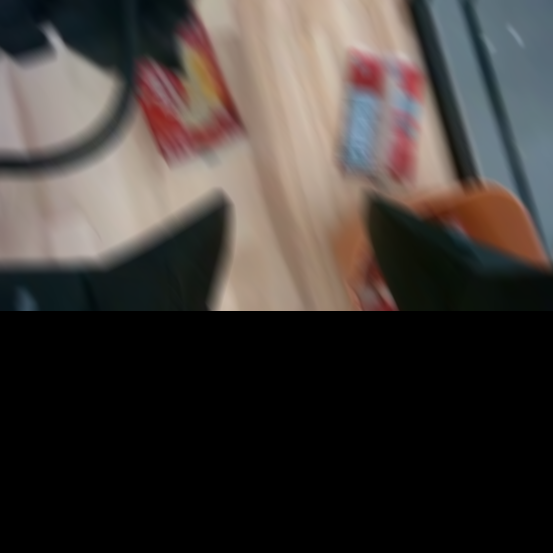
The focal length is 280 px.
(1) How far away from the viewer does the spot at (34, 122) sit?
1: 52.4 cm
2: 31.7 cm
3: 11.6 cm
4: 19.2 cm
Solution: 2
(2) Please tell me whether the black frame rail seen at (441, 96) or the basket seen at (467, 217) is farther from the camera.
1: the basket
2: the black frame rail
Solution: 2
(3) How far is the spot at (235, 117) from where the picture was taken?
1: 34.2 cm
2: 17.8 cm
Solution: 1
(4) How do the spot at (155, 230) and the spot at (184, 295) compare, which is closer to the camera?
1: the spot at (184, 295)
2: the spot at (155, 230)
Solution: 1
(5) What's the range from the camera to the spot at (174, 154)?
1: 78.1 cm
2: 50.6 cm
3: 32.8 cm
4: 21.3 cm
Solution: 3
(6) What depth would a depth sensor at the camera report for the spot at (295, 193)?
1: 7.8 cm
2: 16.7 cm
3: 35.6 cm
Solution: 3
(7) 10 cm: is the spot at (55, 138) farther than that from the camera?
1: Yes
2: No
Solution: 1
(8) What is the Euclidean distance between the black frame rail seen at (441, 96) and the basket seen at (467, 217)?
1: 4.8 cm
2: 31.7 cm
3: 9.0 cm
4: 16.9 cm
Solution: 4
